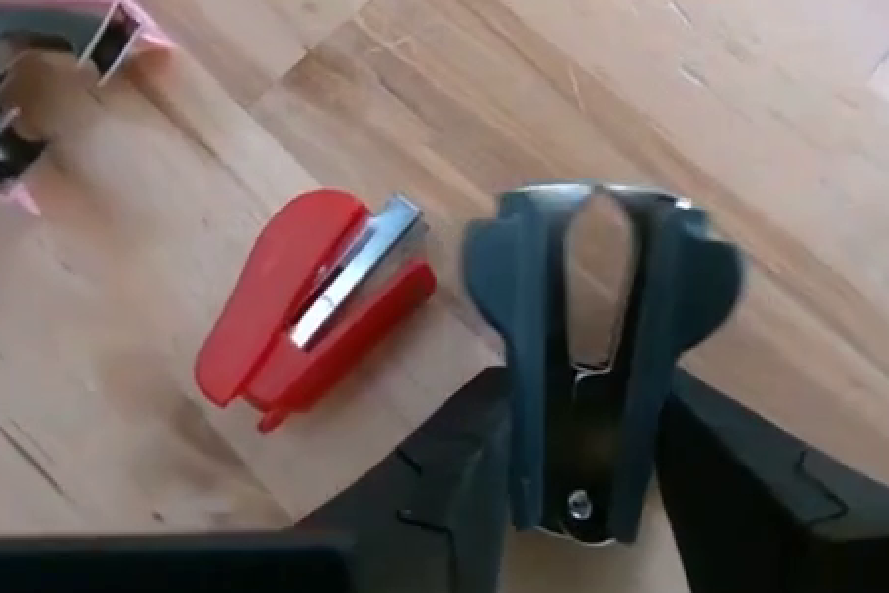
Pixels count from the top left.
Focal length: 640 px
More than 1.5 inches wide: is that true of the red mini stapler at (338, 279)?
no
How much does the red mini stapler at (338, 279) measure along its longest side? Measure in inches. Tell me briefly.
The estimated length of the red mini stapler at (338, 279) is 1.7 inches.
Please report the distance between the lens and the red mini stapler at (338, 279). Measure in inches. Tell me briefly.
The camera sees the red mini stapler at (338, 279) at a depth of 3.9 inches.
